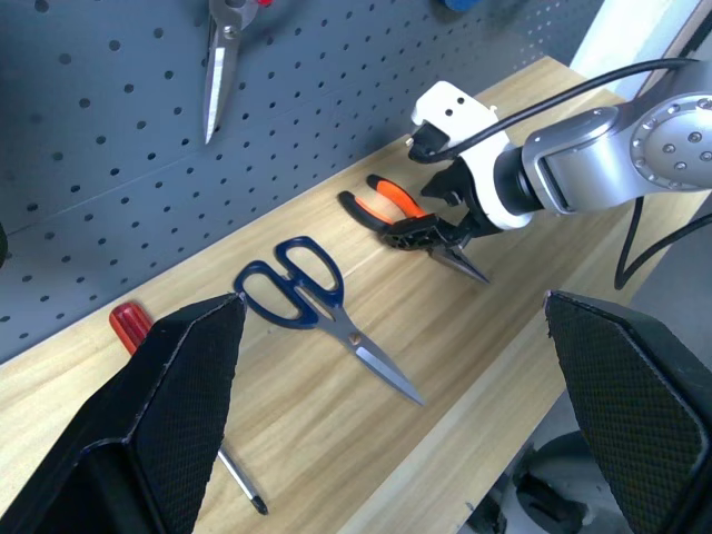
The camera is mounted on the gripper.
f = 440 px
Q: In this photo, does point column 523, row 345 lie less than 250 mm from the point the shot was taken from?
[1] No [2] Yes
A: [1] No
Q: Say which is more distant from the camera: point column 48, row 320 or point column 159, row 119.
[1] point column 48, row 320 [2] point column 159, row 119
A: [1] point column 48, row 320
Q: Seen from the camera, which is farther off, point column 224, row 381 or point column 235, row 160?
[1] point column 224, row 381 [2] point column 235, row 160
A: [2] point column 235, row 160
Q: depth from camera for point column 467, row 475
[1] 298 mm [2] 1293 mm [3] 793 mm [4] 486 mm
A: [1] 298 mm
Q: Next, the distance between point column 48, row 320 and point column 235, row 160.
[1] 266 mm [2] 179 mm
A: [2] 179 mm
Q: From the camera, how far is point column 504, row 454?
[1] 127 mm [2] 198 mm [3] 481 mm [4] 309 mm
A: [4] 309 mm
